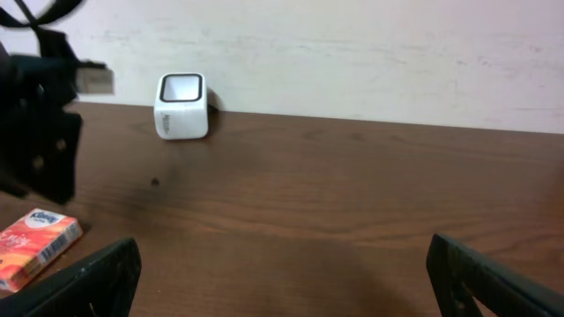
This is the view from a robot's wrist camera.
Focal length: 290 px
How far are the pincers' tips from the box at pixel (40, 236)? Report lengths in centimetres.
I'd put it at 29.5 cm.
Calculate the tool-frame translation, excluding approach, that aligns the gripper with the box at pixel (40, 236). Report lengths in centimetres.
It's 23.2 cm left and 11.2 cm down in the gripper's frame.
